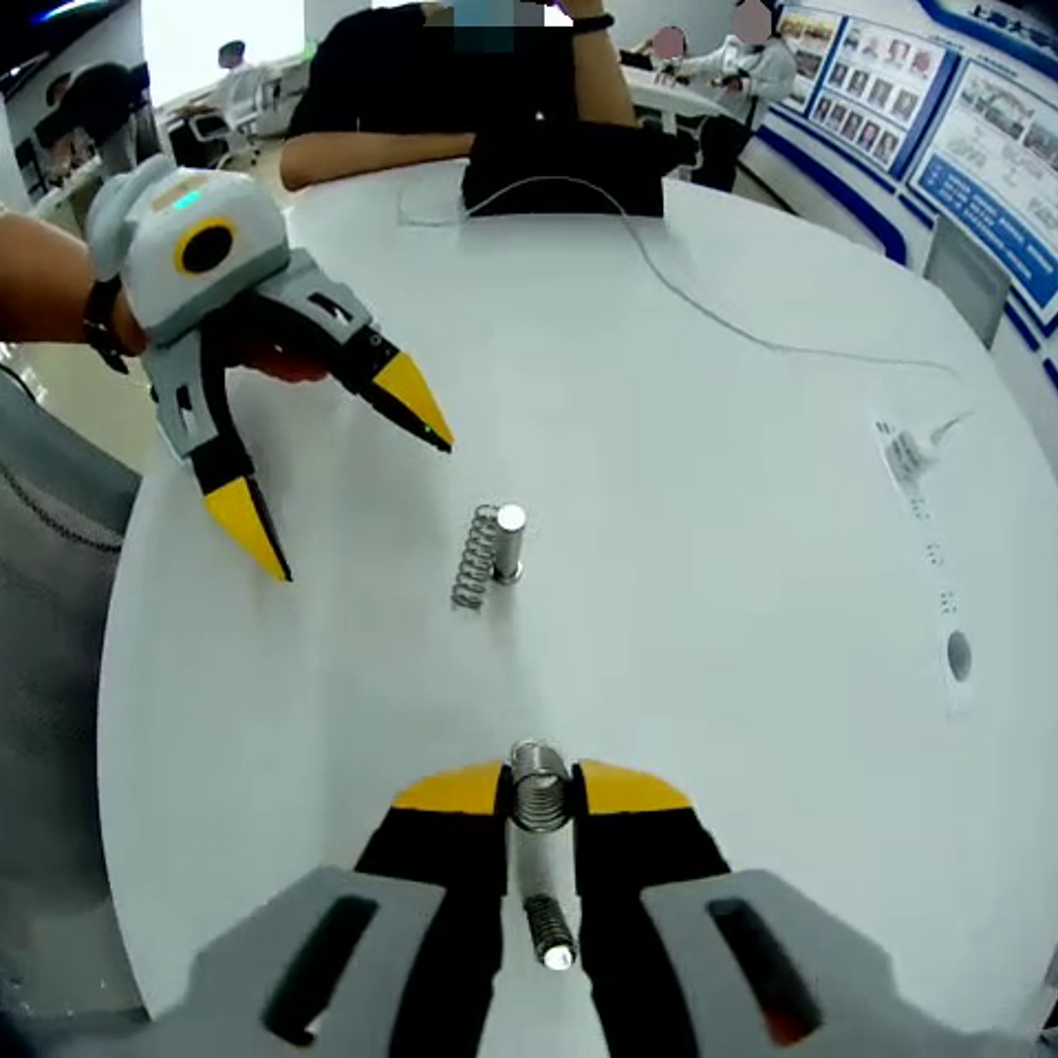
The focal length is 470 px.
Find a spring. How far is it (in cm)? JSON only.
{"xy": [477, 560], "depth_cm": 23.3}
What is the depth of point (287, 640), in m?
0.205
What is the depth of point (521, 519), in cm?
18.3
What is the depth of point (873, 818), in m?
0.193
